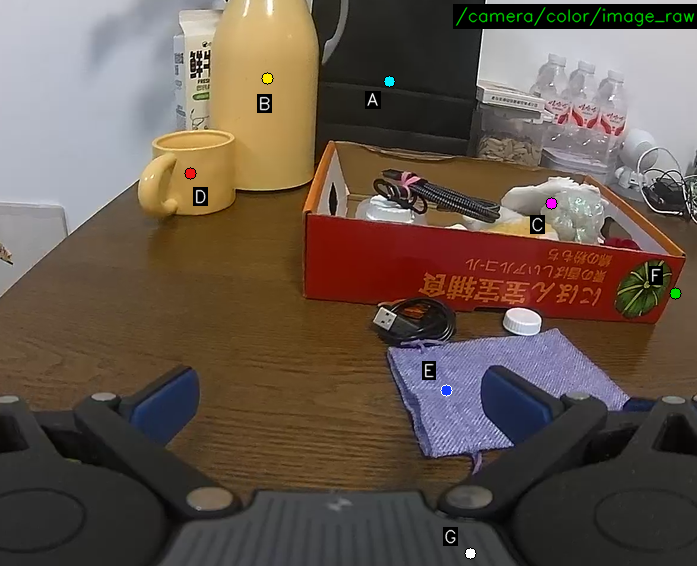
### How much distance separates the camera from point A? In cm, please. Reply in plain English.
The camera is 60.3cm from point A.

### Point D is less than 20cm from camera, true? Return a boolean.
False

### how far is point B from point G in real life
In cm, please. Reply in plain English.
Around 51.2cm, point to point.

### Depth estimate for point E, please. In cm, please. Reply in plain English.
It's roughly 25.3cm from the lens.

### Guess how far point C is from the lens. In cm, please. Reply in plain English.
It's 36.4cm away.

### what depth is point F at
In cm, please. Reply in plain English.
About 39.7cm.

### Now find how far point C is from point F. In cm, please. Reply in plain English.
Straight line: 20.6cm.

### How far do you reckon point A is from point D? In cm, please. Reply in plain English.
~33.6cm

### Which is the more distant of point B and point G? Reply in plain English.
Point B is deeper.

